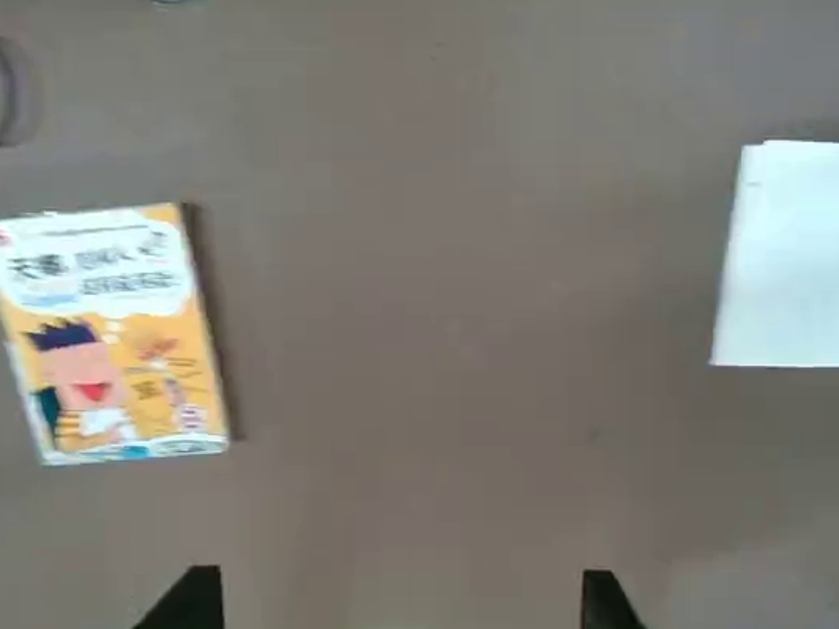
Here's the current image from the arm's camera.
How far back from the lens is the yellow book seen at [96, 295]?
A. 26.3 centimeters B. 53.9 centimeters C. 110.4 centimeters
B. 53.9 centimeters
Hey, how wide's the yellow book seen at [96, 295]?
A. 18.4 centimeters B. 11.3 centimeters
A. 18.4 centimeters
